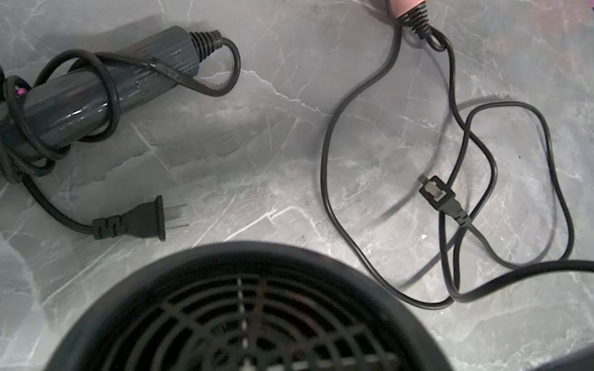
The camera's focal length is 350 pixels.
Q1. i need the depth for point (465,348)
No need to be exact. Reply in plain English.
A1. It's 33cm away.

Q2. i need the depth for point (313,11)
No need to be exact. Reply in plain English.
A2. It's 30cm away.

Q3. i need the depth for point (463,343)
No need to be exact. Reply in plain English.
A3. It's 33cm away.

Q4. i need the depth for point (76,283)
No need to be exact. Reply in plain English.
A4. It's 20cm away.

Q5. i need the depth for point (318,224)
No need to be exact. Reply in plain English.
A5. It's 28cm away.

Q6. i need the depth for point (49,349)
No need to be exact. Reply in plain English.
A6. It's 19cm away.

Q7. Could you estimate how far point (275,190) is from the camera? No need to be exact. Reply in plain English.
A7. Maybe 26cm.

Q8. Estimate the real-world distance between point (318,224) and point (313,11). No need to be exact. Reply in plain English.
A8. The distance is about 17cm.

